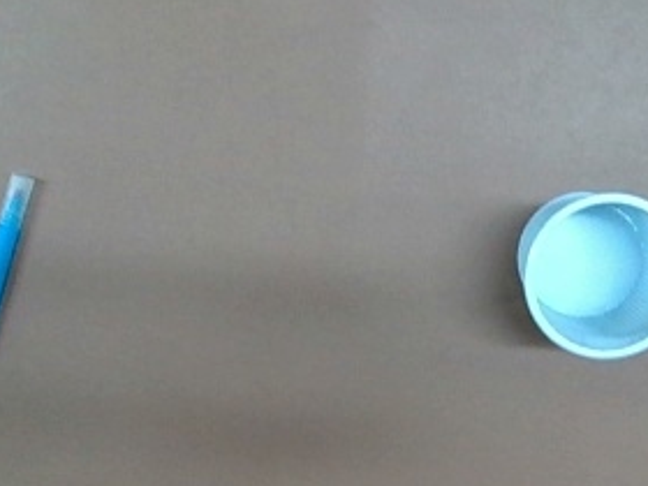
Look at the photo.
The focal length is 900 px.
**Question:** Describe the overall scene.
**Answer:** A plain brownish-grey surface is seen from above, and most of it is bare. A pale blue, round, open container sits at the right edge, while a slim blue object with a clear tip pokes in from the left edge.

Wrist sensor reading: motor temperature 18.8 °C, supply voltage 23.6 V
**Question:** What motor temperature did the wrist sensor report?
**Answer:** The motor temperature was 18.8 °C.

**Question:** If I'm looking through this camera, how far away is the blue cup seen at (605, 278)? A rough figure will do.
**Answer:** 56 cm.

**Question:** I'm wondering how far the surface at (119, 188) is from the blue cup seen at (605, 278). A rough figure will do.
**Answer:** 32 cm.

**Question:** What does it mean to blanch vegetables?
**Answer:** It means briefly boiling them and then cooling them quickly in ice water.

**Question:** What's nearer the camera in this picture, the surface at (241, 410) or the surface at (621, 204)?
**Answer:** The surface at (621, 204).

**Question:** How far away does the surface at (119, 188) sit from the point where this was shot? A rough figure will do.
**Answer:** 61 cm.

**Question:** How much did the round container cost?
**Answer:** Can't tell from a photo.

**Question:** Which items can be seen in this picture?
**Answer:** A round, light-blue cup-like container and a thin blue object with a clear tip, on a plain brownish-grey surface.

